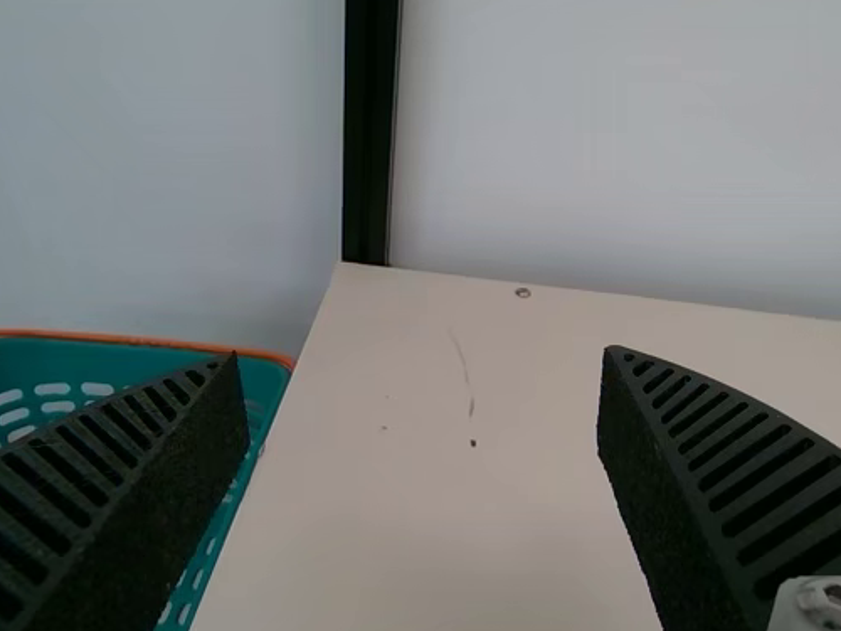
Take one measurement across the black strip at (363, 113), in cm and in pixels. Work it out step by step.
Real size ≈ 3.7 cm
Opposite edges: (345, 113), (394, 115)
Apparent size = √((394 − 345)² + (115 − 113)²) = 49 px
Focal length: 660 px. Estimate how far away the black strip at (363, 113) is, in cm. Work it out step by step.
Distance from the camera = focal length × real size ÷ apparent size = 660 × 3.7 ÷ 49 = 49.8 cm
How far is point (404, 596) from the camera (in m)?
0.324
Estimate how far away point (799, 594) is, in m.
0.068
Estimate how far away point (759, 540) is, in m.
0.082
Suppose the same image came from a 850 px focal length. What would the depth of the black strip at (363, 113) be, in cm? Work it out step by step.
Distance from the camera = focal length × real size ÷ apparent size = 850 × 3.7 ÷ 49 = 64.2 cm
